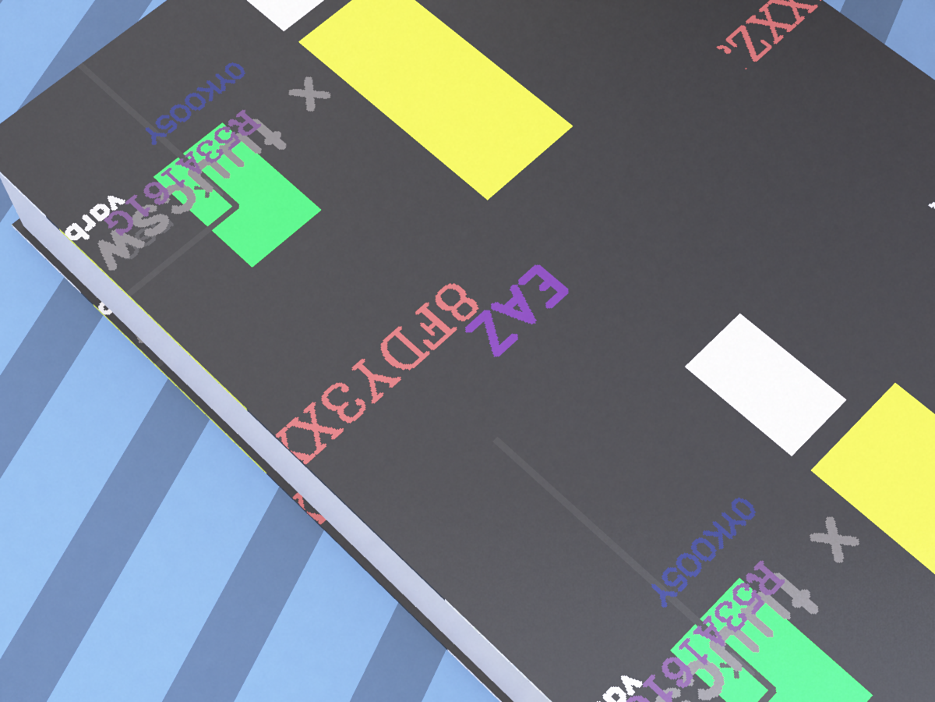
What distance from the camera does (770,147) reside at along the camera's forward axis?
0.296 meters

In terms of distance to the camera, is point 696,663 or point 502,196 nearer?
point 696,663

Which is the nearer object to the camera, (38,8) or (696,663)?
(696,663)

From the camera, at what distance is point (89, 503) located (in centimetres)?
29.6

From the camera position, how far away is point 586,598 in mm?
257

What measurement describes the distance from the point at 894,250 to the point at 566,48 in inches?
2.88

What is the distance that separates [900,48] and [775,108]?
0.192 ft

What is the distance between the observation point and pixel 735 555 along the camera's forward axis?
260mm

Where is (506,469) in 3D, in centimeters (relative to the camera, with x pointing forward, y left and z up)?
(26.7, -0.7, -2.0)

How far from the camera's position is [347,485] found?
0.266 m

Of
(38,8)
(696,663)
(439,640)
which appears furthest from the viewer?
(38,8)

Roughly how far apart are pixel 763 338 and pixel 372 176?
77mm

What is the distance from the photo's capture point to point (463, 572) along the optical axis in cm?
25.9

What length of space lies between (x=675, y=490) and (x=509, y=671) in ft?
0.133

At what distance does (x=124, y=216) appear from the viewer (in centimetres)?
29.0

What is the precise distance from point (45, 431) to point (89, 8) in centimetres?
10.1

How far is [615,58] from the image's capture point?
305 mm

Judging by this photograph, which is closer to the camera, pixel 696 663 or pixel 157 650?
pixel 696 663

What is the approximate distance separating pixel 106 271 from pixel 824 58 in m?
0.141

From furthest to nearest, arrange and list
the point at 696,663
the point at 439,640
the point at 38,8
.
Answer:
the point at 38,8
the point at 439,640
the point at 696,663

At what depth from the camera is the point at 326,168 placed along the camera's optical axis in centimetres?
29.4

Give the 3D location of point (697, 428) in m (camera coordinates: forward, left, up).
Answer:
(0.270, -0.039, -0.013)

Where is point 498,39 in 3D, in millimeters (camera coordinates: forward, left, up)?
(307, -6, 60)
